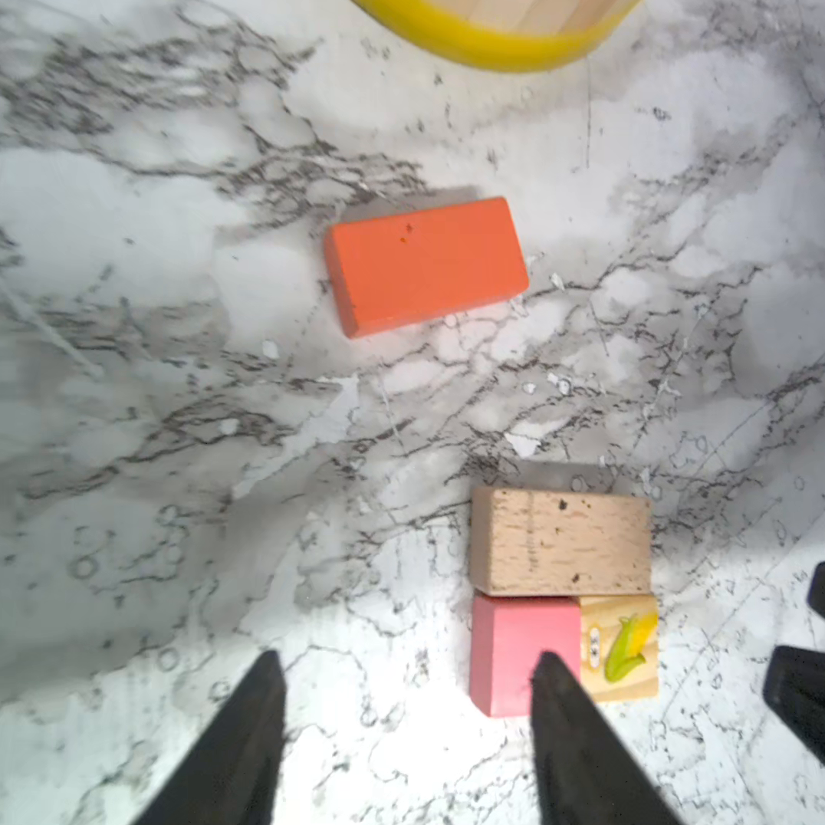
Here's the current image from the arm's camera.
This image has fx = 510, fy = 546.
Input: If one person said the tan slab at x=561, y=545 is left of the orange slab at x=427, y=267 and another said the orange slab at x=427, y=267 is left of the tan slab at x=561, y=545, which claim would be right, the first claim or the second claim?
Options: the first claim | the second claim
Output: the second claim
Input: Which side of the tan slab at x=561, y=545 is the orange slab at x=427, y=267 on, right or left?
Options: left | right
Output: left
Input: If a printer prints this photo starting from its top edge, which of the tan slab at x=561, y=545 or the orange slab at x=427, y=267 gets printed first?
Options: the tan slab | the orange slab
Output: the orange slab
